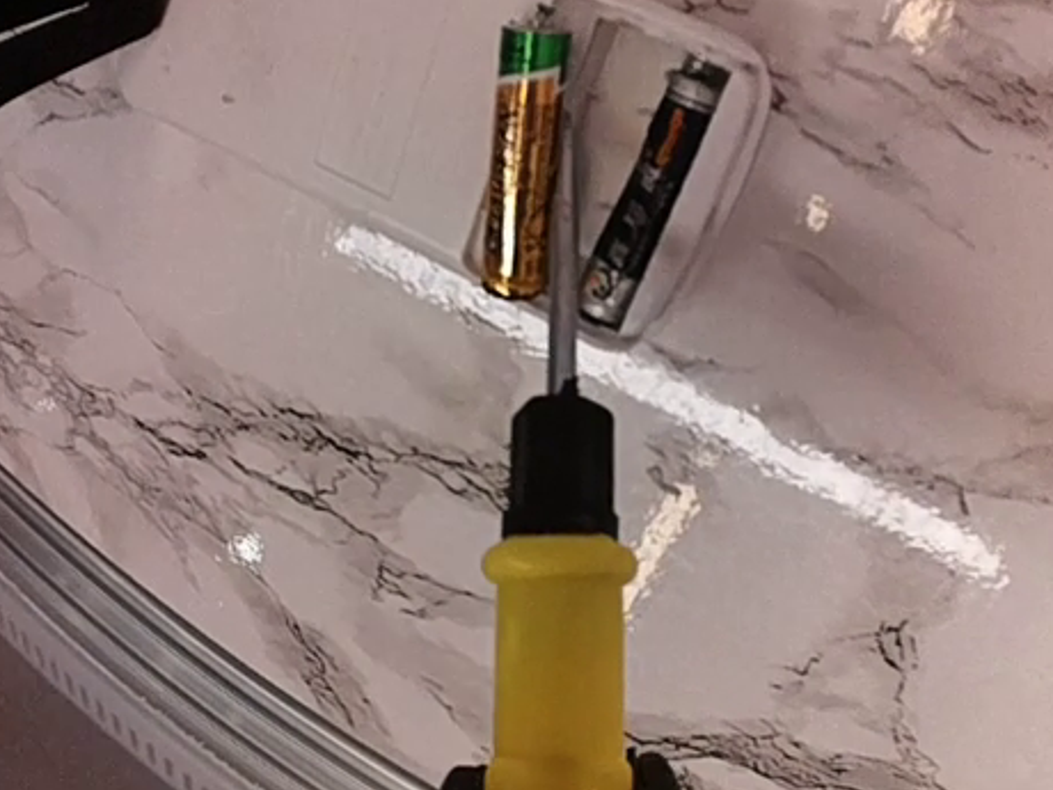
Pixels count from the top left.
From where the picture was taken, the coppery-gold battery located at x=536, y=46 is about 107 mm away.
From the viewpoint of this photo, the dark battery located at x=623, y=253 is 124 mm away.
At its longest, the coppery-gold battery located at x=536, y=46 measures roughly 44 mm.
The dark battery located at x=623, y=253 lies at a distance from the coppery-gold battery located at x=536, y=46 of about 35 mm.
